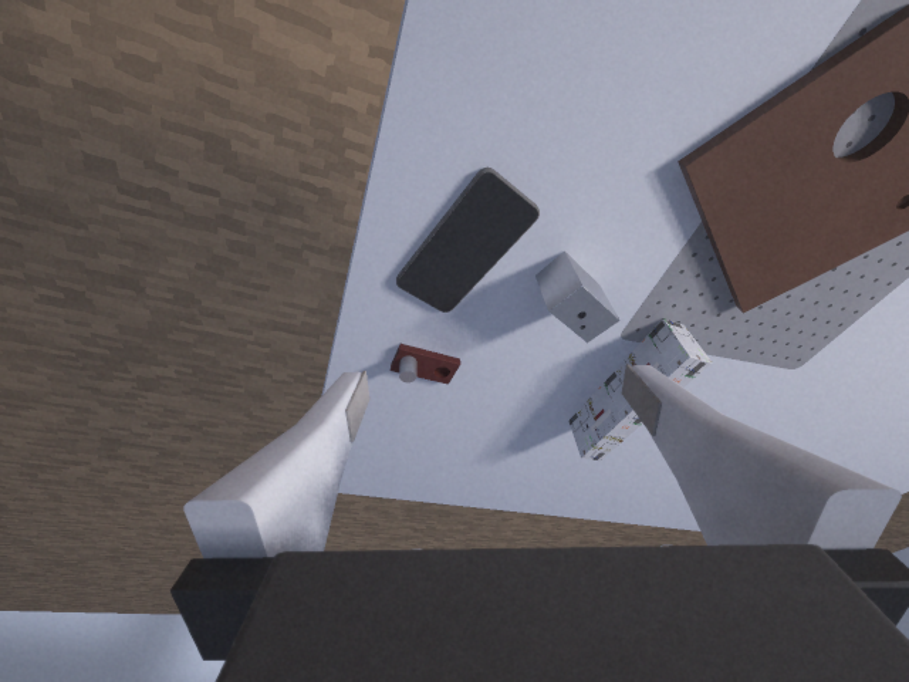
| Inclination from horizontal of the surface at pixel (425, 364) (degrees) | 1° |
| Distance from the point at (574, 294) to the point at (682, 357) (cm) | 16.2 centimetres |
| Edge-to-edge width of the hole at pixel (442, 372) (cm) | 1.9 centimetres |
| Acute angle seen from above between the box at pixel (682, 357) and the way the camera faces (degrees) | 25° |
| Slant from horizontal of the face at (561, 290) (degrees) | 89° |
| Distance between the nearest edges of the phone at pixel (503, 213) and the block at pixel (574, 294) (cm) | 4.6 centimetres |
